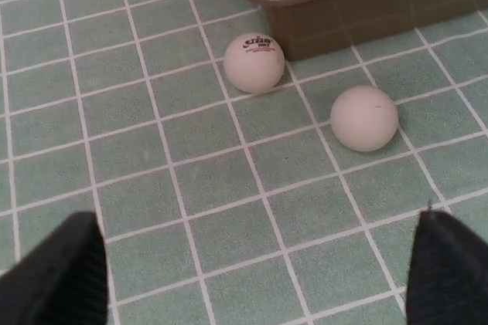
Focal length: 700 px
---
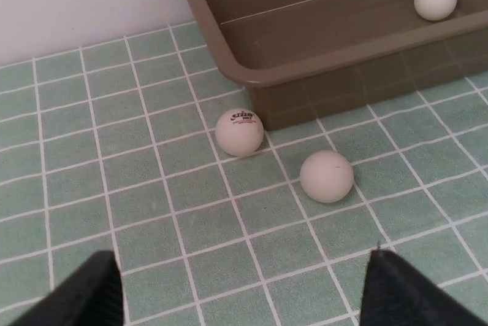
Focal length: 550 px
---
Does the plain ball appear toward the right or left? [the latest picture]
right
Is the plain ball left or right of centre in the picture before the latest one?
right
